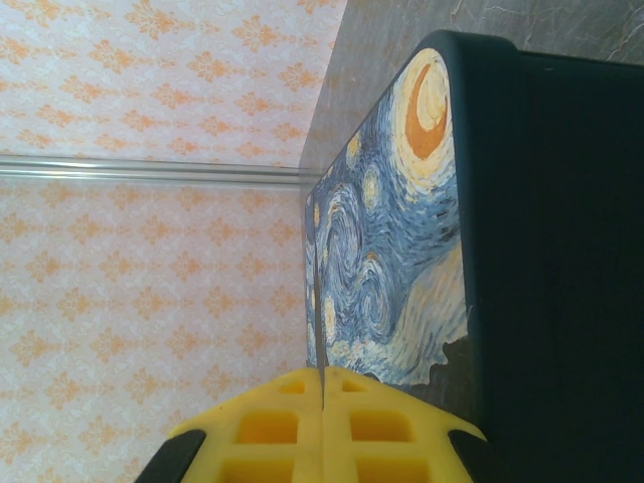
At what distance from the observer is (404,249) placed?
99 millimetres

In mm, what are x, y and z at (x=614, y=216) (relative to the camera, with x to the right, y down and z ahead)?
(59, -4, 79)

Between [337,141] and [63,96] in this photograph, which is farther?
[63,96]

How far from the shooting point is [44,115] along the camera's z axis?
2.044 feet

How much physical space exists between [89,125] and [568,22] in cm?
71.3

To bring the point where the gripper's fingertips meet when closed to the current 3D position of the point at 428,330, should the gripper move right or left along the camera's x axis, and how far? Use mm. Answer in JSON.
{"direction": "right", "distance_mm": 22}

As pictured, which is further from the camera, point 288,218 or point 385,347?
point 288,218

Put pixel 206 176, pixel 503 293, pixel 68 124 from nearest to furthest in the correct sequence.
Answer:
pixel 503 293 → pixel 68 124 → pixel 206 176

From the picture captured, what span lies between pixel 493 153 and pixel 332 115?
44.8cm

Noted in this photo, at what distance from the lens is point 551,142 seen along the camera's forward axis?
78mm

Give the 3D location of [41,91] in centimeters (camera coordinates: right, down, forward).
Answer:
(-41.7, -21.6, 57.1)

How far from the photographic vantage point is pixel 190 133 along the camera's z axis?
0.69 m

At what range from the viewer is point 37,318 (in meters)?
0.67

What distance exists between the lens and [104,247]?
2.397 ft

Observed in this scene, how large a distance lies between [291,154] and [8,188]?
1.742 feet

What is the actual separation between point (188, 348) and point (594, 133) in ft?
2.40

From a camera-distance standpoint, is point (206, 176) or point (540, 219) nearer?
point (540, 219)

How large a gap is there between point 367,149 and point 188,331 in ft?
2.23

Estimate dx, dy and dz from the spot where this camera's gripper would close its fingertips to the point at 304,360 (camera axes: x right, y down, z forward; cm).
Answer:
(-4.1, 19.5, 64.6)

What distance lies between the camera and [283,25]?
18.93 inches

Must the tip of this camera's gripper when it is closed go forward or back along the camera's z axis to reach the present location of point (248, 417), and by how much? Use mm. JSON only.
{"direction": "back", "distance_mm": 22}

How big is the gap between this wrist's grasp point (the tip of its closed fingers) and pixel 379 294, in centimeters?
3.3

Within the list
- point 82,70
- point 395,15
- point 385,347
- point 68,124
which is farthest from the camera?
point 68,124

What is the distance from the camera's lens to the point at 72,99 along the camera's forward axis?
0.59 metres

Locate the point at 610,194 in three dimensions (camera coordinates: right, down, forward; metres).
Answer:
(0.058, -0.009, 0.079)

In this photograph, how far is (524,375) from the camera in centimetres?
7.0

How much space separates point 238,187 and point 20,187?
40.2 cm
